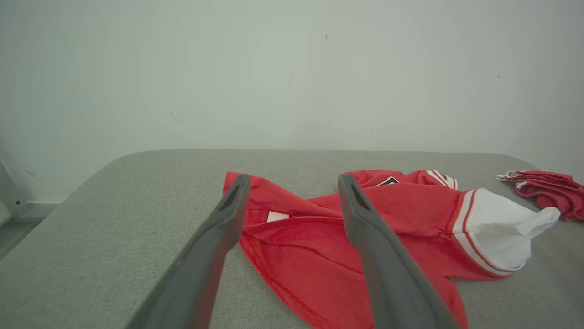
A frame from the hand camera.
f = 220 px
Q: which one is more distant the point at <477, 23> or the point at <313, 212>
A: The point at <477, 23>
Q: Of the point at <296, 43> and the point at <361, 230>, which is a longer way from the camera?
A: The point at <296, 43>
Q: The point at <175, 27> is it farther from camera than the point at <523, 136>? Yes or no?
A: No
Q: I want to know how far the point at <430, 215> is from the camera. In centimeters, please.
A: Approximately 24.3 centimetres
